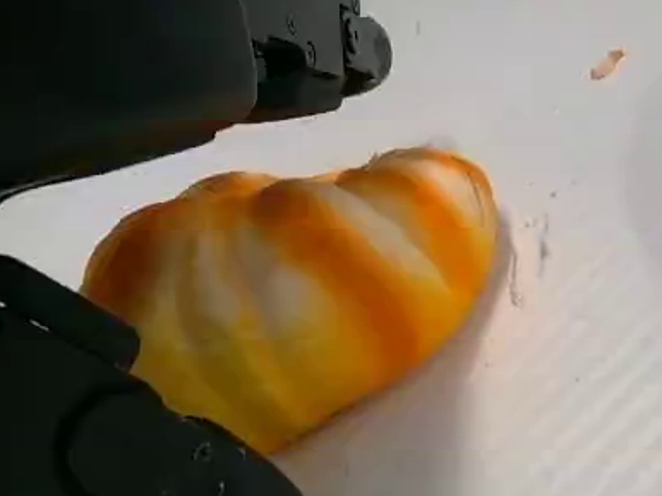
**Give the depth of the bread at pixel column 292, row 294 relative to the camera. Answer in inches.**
That's 4.9 inches.

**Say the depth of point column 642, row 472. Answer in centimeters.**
Close to 10.3 centimeters.

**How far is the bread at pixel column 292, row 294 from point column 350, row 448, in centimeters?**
Straight line: 3.4 centimeters.

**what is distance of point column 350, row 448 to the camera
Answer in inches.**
Approximately 5.2 inches.

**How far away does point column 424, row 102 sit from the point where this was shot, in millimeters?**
Around 236 millimeters.

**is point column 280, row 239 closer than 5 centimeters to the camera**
No.

